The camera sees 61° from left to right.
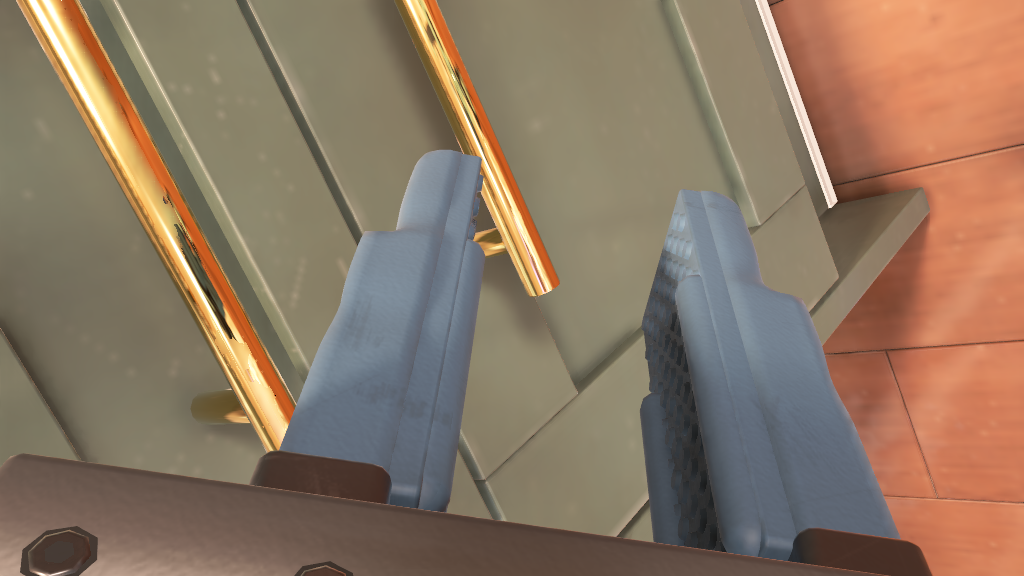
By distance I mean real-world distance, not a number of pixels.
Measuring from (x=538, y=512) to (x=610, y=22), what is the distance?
226 mm

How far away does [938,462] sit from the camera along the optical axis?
2.321ft

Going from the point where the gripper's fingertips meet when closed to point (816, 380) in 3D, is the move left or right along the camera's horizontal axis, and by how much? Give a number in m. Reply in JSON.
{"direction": "right", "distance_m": 0.027}

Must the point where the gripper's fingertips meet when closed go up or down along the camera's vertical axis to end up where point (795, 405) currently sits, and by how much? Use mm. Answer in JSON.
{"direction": "down", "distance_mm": 21}

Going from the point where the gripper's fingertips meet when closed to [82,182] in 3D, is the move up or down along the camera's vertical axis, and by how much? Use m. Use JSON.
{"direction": "up", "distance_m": 0.021}

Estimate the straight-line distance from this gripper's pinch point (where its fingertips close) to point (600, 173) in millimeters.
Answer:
245

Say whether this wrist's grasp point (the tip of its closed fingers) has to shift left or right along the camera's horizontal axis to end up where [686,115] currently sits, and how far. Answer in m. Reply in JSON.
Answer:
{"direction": "right", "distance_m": 0.079}

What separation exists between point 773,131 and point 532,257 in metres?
0.253

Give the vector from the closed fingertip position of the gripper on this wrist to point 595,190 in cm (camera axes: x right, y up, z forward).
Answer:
(2.7, 3.5, 23.6)

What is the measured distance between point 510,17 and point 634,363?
0.156 meters

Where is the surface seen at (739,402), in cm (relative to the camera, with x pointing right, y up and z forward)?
(2.6, -1.3, 10.0)

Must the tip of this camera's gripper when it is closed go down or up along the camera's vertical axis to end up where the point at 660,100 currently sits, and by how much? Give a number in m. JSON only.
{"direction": "up", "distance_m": 0.084}

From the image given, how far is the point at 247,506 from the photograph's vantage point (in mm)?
65

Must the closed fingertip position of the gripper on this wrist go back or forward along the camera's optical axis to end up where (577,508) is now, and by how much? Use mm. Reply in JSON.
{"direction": "forward", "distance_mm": 193}

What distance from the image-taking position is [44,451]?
221 mm

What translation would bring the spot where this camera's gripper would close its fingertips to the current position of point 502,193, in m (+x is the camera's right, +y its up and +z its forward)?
(-0.013, 0.022, 0.127)

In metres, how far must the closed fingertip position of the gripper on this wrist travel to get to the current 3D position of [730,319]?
0.045

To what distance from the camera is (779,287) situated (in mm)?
468

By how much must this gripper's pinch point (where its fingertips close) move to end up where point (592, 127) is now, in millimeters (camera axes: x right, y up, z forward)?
(26, 64, 239)

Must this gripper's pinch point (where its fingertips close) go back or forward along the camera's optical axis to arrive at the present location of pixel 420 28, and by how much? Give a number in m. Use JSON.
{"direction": "forward", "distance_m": 0.115}
